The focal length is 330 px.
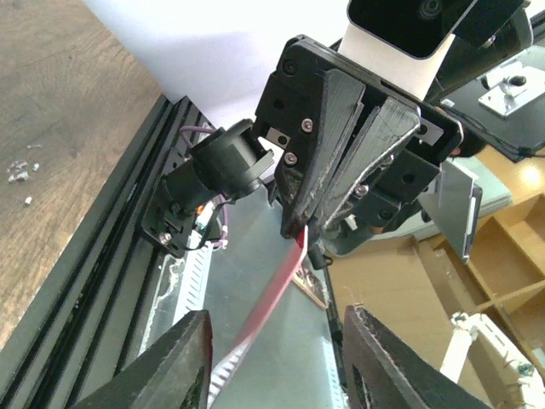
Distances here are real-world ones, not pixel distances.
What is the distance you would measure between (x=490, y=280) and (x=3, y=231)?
3804 millimetres

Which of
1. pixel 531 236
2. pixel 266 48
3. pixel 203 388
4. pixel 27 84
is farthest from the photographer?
pixel 531 236

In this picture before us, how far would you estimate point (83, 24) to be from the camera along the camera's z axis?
0.51 metres

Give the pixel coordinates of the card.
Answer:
(274, 285)

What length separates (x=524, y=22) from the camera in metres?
0.18

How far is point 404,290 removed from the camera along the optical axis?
10.124ft

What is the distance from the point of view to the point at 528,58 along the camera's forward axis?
70.3 centimetres

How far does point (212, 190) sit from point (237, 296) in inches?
6.61

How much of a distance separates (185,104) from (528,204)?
370.9cm

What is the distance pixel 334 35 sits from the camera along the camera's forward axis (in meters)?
0.65

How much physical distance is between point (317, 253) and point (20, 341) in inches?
25.56

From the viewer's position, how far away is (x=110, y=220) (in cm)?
36.3

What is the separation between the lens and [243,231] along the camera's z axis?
61.8cm

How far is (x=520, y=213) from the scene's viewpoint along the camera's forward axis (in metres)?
3.32

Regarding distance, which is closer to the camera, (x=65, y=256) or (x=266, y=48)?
(x=65, y=256)

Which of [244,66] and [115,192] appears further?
[244,66]

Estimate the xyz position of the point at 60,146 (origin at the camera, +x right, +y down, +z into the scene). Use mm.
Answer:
(-230, -65, 354)

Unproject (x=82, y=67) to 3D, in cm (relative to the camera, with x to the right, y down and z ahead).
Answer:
(-26.5, -19.1, 45.1)
